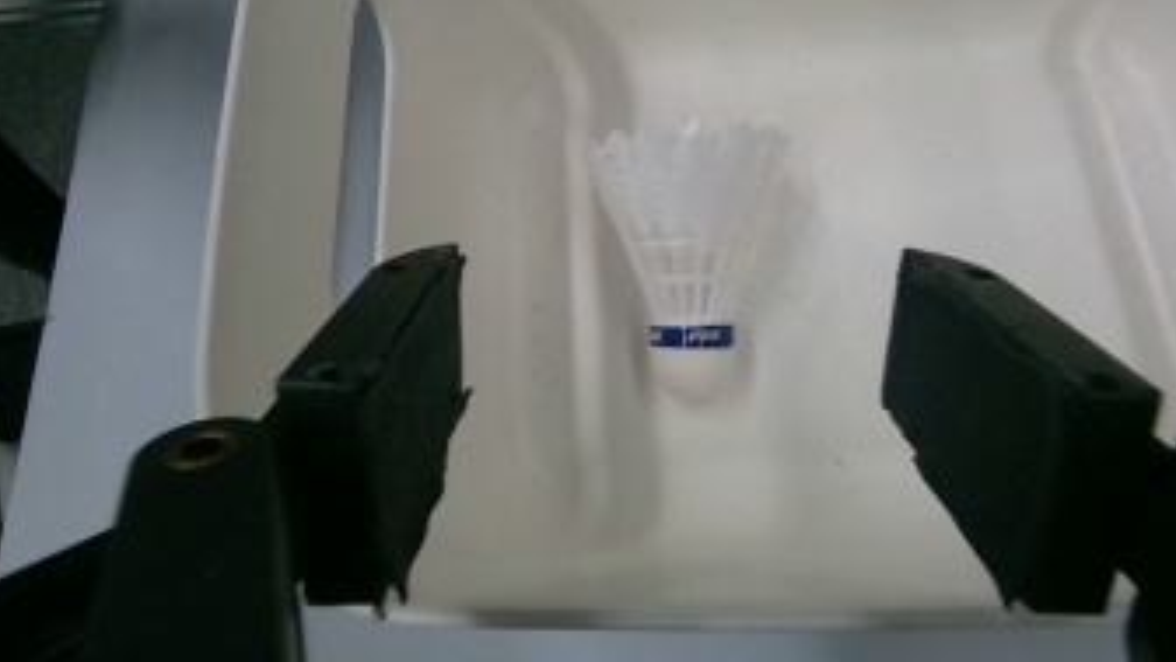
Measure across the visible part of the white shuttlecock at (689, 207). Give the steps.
Actual span ≈ 6.7 cm
Endpoints: (689, 127), (689, 348)
Span in the image = 348 - 127 = 221 px
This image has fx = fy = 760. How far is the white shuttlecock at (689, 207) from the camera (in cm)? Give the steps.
Distance from the camera = focal length · actual span / span in the image = 760 · 6.7 / 221 = 23.0 cm
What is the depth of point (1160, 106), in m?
0.256
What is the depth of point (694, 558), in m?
0.226
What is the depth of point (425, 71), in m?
0.204
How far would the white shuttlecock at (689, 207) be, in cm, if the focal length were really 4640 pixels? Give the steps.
Distance from the camera = focal length · actual span / span in the image = 4640 · 6.7 / 221 = 140.7 cm
